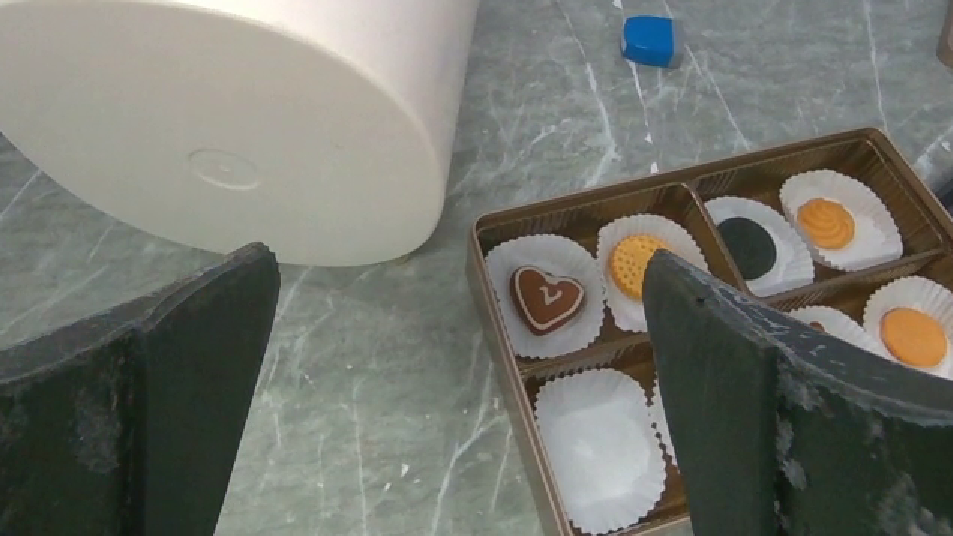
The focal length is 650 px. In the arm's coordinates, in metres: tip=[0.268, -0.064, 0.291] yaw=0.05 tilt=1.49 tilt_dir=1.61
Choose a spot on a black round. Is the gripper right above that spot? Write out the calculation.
Black round: pixel (749, 242)
Where the gripper would land: (431, 477)
Gap right in the picture ≈ 0.219 m
Gap up in the picture ≈ 0.157 m
Picture right, in the arm's axes = (cos(yaw), sin(yaw)) = (cos(0.05), sin(0.05)) = (0.999, 0.050)
Picture up, in the arm's axes = (-sin(yaw), cos(yaw)) = (-0.050, 0.999)
Move = gap right × picture right + gap up × picture up = 0.219 × (0.999, 0.050) + 0.157 × (-0.050, 0.999) = (0.211, 0.168) m
Target = tip + move = (0.268, -0.064) + (0.211, 0.168) = (0.479, 0.104) m
Distance to move = √(0.211² + 0.168²) = 0.270 m
Lined up (within 0.02 m)? 0.270 ≥ 0.02, so no
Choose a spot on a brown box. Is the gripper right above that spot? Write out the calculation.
Brown box: pixel (859, 153)
Where the gripper would land: (431, 477)
Gap right in the picture ≈ 0.306 m
Gap up in the picture ≈ 0.221 m
Picture right, in the arm's axes = (cos(yaw), sin(yaw)) = (cos(0.05), sin(0.05)) = (0.999, 0.050)
Picture up, in the arm's axes = (-sin(yaw), cos(yaw)) = (-0.050, 0.999)
Move = gap right × picture right + gap up × picture up = 0.306 × (0.999, 0.050) + 0.221 × (-0.050, 0.999) = (0.295, 0.236) m
Target = tip + move = (0.268, -0.064) + (0.295, 0.236) = (0.563, 0.172) m
Distance to move = √(0.295² + 0.236²) = 0.378 m
Lined up (within 0.02 m)? 0.378 ≥ 0.02, so no
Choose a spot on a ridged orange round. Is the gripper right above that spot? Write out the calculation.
Ridged orange round: pixel (824, 216)
Where the gripper would land: (431, 477)
Gap right in the picture ≈ 0.280 m
Gap up in the picture ≈ 0.180 m
Picture right, in the arm's axes = (cos(yaw), sin(yaw)) = (cos(0.05), sin(0.05)) = (0.999, 0.050)
Picture up, in the arm's axes = (-sin(yaw), cos(yaw)) = (-0.050, 0.999)
Move = gap right × picture right + gap up × picture up = 0.280 × (0.999, 0.050) + 0.180 × (-0.050, 0.999) = (0.271, 0.194) m
Target = tip + move = (0.268, -0.064) + (0.271, 0.194) = (0.539, 0.130) m
Distance to move = √(0.271² + 0.194²) = 0.333 m
Lined up (within 0.02 m)? 0.333 ≥ 0.02, so no
